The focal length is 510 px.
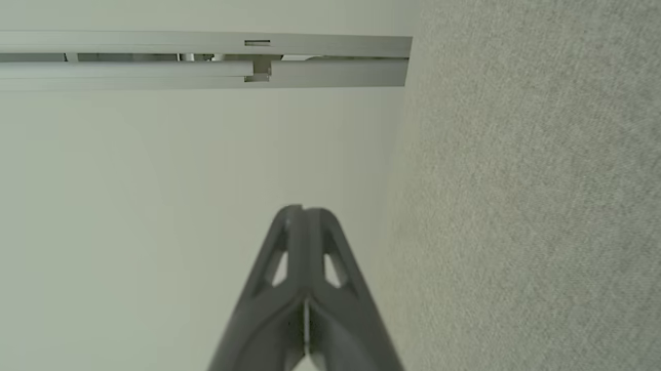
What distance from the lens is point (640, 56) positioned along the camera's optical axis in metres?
0.169

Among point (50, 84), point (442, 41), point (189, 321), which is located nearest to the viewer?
point (442, 41)

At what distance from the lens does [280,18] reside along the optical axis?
65.7 cm

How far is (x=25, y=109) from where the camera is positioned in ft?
2.189

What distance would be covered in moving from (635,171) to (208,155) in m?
0.648

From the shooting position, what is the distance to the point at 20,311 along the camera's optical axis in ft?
2.835

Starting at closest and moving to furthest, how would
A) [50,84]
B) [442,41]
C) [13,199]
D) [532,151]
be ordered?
[532,151], [442,41], [50,84], [13,199]

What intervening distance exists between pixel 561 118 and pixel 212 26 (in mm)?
536

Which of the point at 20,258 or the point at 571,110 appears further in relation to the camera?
the point at 20,258

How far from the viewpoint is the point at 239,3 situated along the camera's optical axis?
0.638 m

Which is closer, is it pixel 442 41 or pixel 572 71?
pixel 572 71

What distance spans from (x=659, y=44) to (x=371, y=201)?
2.236 feet

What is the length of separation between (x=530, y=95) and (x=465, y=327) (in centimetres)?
13.7

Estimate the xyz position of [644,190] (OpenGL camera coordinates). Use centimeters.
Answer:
(9.9, -0.1, -16.9)

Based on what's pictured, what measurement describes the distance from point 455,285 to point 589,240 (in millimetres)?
119

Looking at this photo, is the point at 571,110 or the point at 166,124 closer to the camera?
the point at 571,110

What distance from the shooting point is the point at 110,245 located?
816 millimetres

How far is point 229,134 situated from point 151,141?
115 millimetres

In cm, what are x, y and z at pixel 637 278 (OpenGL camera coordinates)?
(9.9, -3.0, -17.1)

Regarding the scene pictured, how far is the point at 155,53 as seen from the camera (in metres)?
0.654

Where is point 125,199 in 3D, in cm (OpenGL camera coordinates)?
(-32.0, -2.2, -77.2)

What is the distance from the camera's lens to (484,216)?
0.883ft

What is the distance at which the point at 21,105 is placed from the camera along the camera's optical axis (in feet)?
2.175
